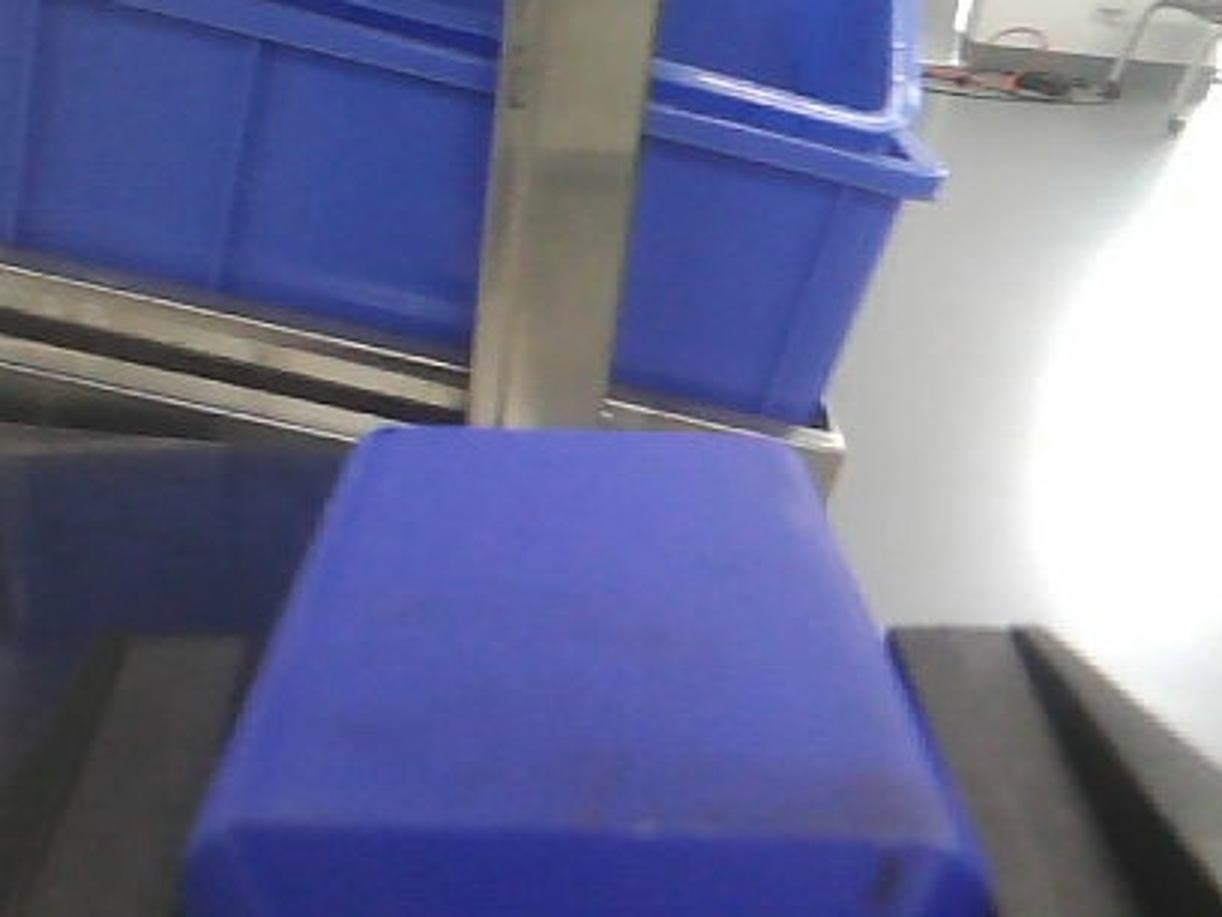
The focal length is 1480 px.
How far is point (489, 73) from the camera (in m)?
0.663
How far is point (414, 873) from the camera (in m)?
0.074
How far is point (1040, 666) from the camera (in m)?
0.103
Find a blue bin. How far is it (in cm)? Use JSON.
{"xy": [579, 810], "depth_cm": 7.5}
